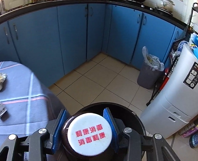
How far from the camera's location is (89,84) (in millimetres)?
1082

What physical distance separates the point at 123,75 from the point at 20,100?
116.3 cm

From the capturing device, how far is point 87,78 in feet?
3.75

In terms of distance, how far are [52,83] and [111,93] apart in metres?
0.59

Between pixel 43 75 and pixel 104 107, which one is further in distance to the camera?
pixel 43 75

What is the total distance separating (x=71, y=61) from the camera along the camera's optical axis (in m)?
1.07

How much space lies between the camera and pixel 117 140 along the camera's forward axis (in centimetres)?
7.1

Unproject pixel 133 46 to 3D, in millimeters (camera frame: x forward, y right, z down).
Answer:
(1185, 432, -406)

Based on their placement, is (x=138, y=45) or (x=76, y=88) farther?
(x=138, y=45)

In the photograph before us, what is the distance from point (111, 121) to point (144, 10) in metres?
1.19

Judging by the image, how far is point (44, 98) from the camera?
0.21 meters

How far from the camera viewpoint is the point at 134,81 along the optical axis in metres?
1.20

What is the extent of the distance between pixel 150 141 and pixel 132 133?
0.063 feet

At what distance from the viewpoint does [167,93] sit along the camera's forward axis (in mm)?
550

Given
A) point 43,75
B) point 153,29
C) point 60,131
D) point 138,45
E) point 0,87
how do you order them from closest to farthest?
1. point 60,131
2. point 0,87
3. point 43,75
4. point 153,29
5. point 138,45

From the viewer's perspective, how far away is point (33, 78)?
0.816ft

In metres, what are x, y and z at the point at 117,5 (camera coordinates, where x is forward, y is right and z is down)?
(0.981, 0.240, -0.857)

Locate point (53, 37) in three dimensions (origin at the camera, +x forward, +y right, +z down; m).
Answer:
(0.719, -0.345, -0.341)

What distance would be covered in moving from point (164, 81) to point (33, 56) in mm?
1016

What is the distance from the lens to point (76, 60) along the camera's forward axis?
44.49 inches

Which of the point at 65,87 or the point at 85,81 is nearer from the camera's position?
the point at 65,87

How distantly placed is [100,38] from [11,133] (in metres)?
1.36

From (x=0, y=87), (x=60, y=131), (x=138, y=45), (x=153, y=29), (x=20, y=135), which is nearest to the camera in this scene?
(x=60, y=131)
